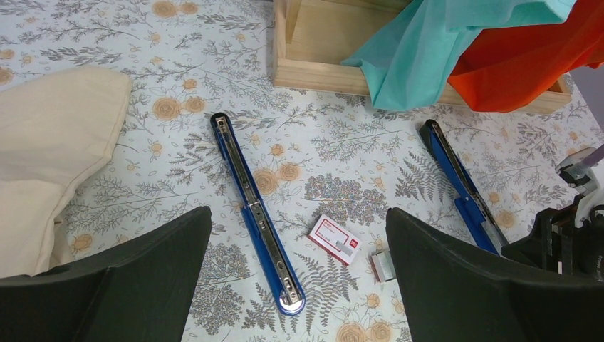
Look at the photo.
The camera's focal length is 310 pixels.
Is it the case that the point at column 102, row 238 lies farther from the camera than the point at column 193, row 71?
no
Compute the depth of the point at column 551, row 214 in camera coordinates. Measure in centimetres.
33.4 cm
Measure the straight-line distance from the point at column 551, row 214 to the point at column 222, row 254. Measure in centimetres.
38.6 cm
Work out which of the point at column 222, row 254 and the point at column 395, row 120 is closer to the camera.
the point at column 222, row 254
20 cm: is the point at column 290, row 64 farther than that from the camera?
yes
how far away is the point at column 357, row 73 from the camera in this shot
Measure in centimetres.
49.1 cm
